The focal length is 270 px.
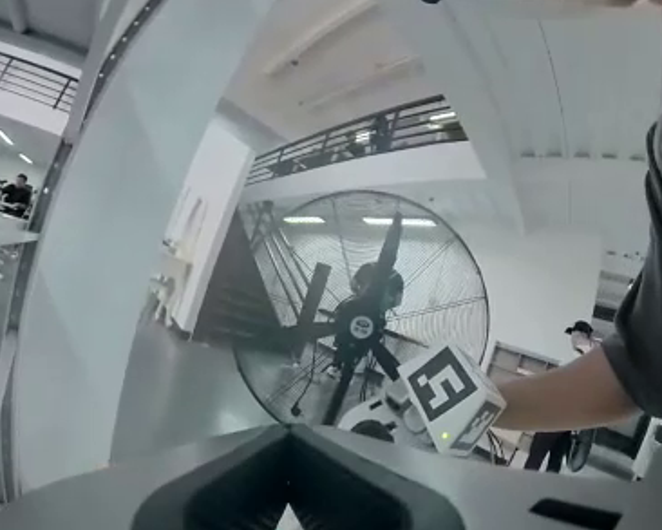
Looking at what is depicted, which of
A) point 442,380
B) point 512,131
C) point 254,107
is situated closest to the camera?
point 442,380

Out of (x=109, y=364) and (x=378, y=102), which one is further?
(x=378, y=102)

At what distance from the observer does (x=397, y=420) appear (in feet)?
0.840

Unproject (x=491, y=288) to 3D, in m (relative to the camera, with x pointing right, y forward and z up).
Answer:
(2.017, 3.272, -0.271)

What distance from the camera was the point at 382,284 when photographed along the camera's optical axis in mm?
869

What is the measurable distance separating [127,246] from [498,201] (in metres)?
3.454

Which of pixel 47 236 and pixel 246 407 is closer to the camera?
pixel 47 236

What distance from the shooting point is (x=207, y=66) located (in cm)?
51.8

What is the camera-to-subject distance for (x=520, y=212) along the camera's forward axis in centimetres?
287.0

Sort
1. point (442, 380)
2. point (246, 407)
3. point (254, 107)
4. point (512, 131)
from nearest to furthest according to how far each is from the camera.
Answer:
1. point (442, 380)
2. point (512, 131)
3. point (246, 407)
4. point (254, 107)

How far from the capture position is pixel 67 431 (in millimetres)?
373

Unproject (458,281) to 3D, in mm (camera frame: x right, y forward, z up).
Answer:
(436, 912, -52)

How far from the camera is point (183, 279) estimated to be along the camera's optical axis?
10.396 feet

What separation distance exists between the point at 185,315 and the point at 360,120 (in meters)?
4.041

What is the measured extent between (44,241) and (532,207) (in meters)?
3.838

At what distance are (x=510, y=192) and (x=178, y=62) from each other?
3.068 meters

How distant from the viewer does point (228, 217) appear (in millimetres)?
3082

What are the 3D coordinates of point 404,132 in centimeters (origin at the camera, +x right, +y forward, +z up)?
(108.4, 378.3, 189.8)

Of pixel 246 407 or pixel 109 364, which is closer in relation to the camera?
pixel 109 364

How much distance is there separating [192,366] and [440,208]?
12.782 feet

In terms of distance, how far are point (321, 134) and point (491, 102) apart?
343.0 cm

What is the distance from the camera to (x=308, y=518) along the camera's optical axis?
0.078 meters

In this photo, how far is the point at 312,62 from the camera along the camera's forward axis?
4.770m
